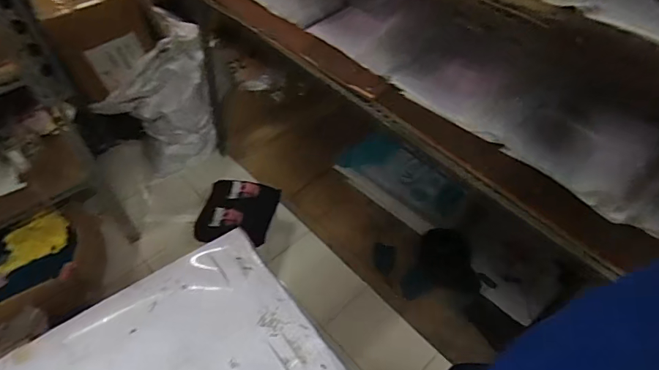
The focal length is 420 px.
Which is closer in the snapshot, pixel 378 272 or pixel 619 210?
pixel 619 210

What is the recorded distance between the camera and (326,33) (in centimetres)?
117.0

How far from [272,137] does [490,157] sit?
4.254 ft

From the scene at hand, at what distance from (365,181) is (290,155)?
1.376 feet

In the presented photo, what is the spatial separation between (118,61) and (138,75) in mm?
80

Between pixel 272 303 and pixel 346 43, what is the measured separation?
0.75m

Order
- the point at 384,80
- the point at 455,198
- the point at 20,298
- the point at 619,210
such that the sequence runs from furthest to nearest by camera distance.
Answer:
the point at 455,198, the point at 20,298, the point at 384,80, the point at 619,210

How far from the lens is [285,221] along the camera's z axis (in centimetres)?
159.6

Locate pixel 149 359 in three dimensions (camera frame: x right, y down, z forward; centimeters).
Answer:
(-21.7, 21.1, 51.0)

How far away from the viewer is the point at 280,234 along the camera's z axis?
5.180 ft

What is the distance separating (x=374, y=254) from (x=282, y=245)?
0.35 m

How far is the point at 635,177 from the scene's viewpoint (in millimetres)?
766

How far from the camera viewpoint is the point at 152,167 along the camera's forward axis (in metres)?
1.78

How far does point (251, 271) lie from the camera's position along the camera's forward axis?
1.937ft

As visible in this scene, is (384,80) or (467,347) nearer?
(384,80)

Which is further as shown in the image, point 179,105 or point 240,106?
point 240,106

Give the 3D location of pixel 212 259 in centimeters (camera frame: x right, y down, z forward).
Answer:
(-17.1, 10.9, 61.7)

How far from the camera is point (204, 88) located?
1581 mm

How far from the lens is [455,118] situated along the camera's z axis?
955 mm

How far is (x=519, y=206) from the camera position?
85.5 centimetres

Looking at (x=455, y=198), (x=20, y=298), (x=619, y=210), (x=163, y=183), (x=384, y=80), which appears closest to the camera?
(x=619, y=210)

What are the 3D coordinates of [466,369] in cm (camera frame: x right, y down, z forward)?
(29.1, 39.4, 90.1)

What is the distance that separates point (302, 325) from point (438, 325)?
3.146ft
